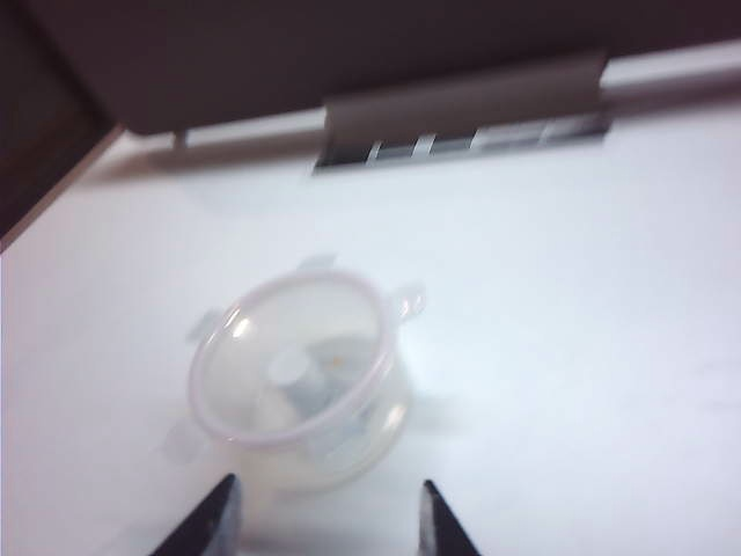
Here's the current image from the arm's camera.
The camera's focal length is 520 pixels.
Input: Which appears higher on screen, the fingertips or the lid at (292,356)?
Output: The lid at (292,356).
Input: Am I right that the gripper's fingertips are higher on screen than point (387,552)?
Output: Yes.
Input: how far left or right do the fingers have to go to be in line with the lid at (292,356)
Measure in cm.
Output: 6.0 cm left.
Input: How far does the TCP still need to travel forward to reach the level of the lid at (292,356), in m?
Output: 0.241 m.
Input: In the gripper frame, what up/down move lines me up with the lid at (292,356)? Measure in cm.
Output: 17.5 cm down.
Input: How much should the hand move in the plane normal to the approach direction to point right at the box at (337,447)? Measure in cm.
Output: 2.6 cm left, then 23.9 cm down.
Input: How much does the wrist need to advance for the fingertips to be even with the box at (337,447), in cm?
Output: 21.1 cm.
